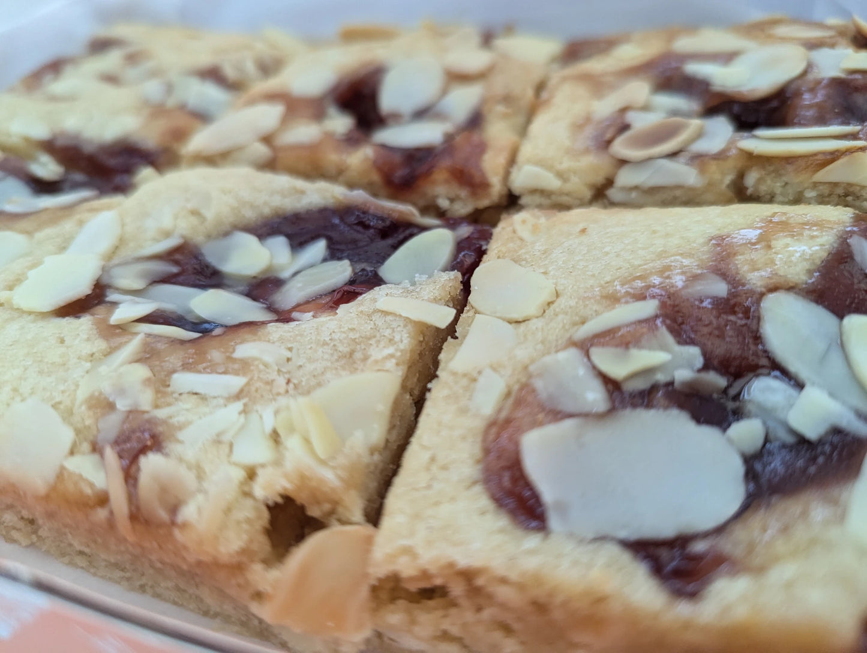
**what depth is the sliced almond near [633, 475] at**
about 92 millimetres

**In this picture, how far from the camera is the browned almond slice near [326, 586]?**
about 96 millimetres

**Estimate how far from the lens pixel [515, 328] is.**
about 110 millimetres

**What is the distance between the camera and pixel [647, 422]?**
about 96 millimetres

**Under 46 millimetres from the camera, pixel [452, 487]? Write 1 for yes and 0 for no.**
0

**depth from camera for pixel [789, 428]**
about 96 millimetres

